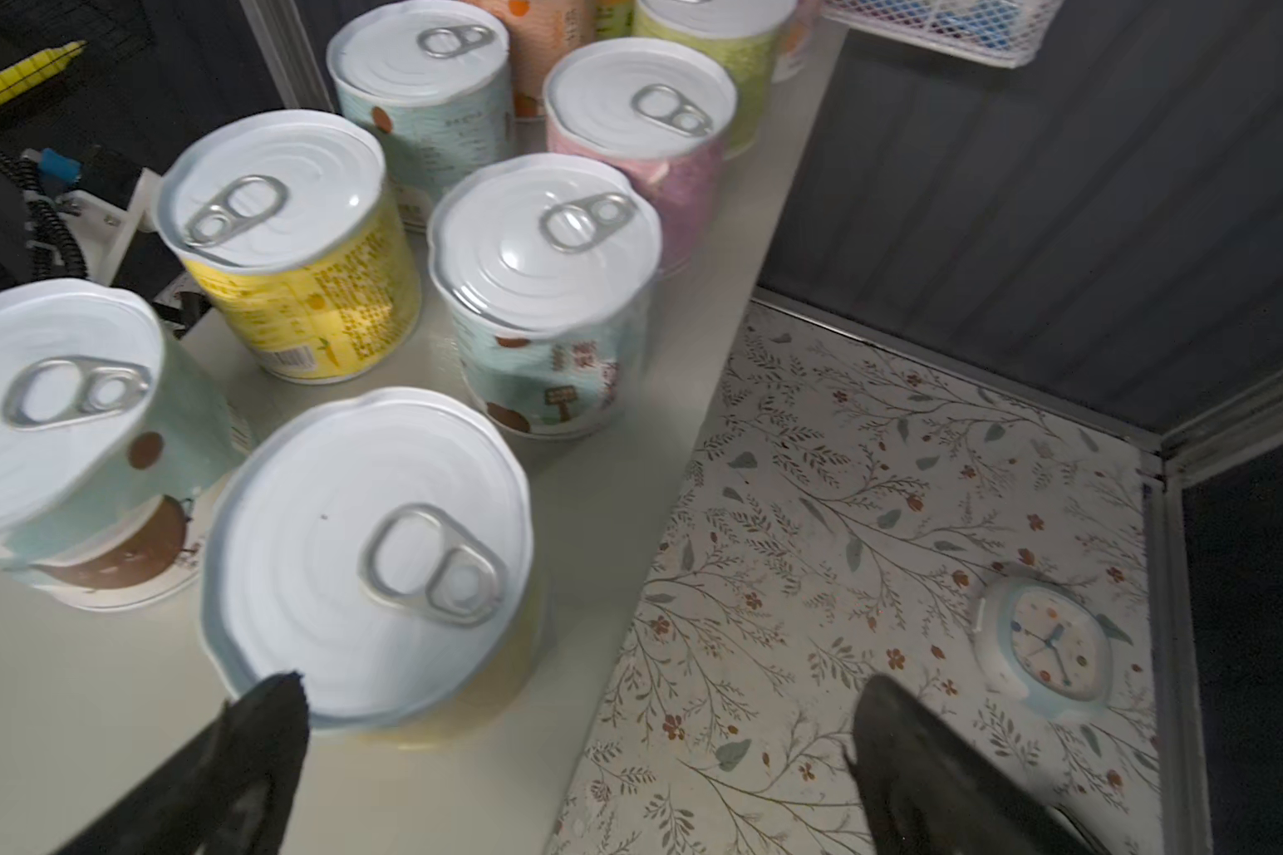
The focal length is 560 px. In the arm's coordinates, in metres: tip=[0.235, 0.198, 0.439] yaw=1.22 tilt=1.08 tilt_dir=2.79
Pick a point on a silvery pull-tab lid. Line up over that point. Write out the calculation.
Silvery pull-tab lid: at (115, 385)
Where the gripper would land: (575, 747)
Error right in the image ≈ -0.123 m
Error up in the image ≈ 0.075 m
Image right, in the arm's axes = (cos(yaw), sin(yaw)) = (cos(1.22), sin(1.22)) = (0.344, 0.939)
Image up, in the arm's axes = (-sin(yaw), cos(yaw)) = (-0.939, 0.344)
Move = error right · image right + error up · image up = -0.123 · (0.344, 0.939) + 0.075 · (-0.939, 0.344) = (-0.113, -0.090) m
Goal = tip + move = (0.235, 0.198) + (-0.113, -0.090) = (0.122, 0.108) m
Length of the move = √((-0.113)² + (-0.090)²) = 0.144 m
Already lined up (within 0.02 m)? 0.144 ≥ 0.02, so no
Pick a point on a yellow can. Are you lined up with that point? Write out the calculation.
Yellow can: at (275, 215)
Where the gripper would land: (575, 747)
Error right in the image ≈ -0.099 m
Error up in the image ≈ 0.139 m
Image right, in the arm's axes = (cos(yaw), sin(yaw)) = (cos(1.22), sin(1.22)) = (0.344, 0.939)
Image up, in the arm's axes = (-sin(yaw), cos(yaw)) = (-0.939, 0.344)
Move = error right · image right + error up · image up = -0.099 · (0.344, 0.939) + 0.139 · (-0.939, 0.344) = (-0.165, -0.045) m
Goal = tip + move = (0.235, 0.198) + (-0.165, -0.045) = (0.070, 0.153) m
Length of the move = √((-0.165)² + (-0.045)²) = 0.171 m
Lined up (within 0.02 m)? 0.171 ≥ 0.02, so no
